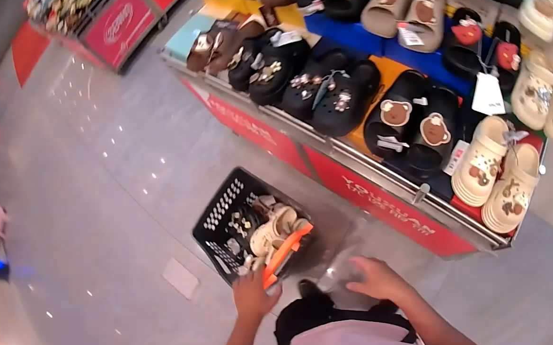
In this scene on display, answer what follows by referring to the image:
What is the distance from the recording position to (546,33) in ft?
1.359

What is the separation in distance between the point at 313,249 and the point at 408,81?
1135mm

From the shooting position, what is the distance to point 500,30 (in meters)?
0.573

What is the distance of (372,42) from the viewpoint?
0.775 metres

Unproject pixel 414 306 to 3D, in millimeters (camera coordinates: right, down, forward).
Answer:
(238, 238, 431)

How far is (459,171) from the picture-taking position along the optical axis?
0.603 m

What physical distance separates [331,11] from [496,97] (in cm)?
50.1

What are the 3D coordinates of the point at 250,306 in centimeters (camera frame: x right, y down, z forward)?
(-6.4, 30.0, 60.4)

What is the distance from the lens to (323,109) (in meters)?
0.731

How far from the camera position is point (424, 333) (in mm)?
394

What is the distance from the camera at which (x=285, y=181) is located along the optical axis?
185.1cm

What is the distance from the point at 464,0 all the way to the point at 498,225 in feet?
2.213

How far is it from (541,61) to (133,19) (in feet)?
10.576

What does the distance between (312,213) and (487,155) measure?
48.82 inches

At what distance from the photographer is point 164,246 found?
5.867 ft

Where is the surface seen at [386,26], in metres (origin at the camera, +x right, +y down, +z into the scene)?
(0.273, -0.382, 0.647)

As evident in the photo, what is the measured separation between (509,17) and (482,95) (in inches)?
12.95

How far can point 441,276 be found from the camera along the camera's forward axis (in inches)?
51.40
